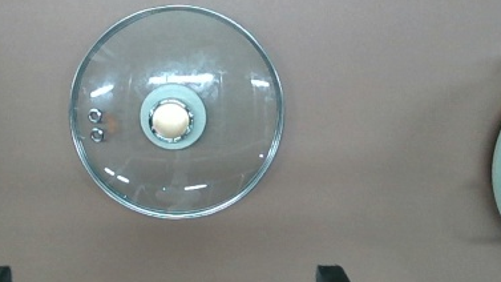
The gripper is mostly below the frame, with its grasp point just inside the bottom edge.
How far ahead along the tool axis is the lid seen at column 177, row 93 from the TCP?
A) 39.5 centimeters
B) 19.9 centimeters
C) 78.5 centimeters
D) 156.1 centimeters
A
